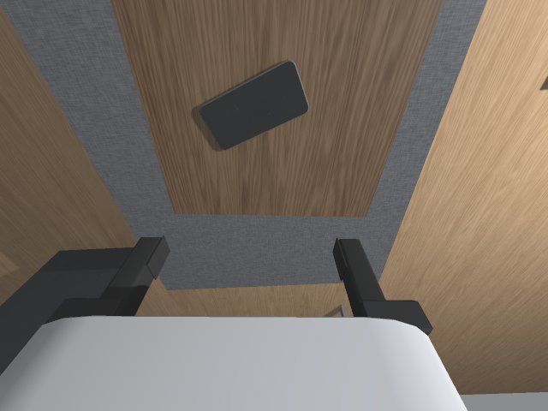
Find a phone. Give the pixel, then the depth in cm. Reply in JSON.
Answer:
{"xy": [256, 106], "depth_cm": 32.7}

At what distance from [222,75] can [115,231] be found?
4.545ft

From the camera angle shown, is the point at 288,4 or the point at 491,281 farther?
the point at 491,281

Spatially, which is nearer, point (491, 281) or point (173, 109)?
point (173, 109)

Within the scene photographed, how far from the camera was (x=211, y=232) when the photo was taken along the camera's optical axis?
48.7cm

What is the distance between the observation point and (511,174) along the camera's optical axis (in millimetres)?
1116

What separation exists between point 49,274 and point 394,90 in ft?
6.004

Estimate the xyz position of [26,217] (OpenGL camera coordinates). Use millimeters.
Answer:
(-1428, -67, -1235)

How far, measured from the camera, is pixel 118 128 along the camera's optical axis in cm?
35.2

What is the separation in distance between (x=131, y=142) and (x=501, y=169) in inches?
62.66

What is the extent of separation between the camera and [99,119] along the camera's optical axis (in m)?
0.343

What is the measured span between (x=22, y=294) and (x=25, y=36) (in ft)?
4.901

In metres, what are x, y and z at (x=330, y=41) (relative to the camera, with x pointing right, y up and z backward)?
(0.077, 0.221, -0.289)

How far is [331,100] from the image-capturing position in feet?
1.086

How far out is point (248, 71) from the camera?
1.009 feet

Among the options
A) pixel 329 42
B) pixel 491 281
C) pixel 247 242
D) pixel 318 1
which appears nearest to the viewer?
pixel 318 1

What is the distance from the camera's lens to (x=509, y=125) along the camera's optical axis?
971 mm

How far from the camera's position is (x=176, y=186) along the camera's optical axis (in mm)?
415
